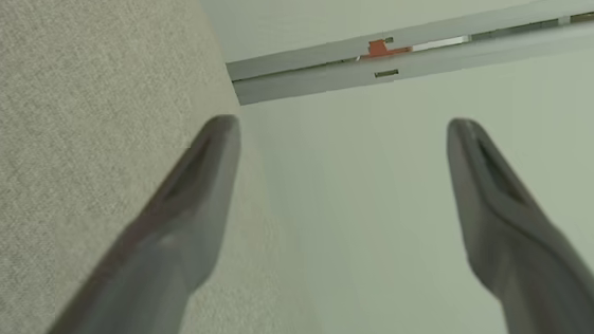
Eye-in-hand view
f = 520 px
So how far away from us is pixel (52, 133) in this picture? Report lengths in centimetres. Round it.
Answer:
23 centimetres
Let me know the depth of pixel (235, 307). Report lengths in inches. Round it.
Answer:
15 inches
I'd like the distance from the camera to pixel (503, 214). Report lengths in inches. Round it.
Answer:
3 inches
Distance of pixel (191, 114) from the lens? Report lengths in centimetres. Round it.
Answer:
35 centimetres
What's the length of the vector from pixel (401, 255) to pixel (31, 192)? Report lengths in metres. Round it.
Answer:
0.82 metres
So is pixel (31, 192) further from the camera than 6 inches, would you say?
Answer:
Yes
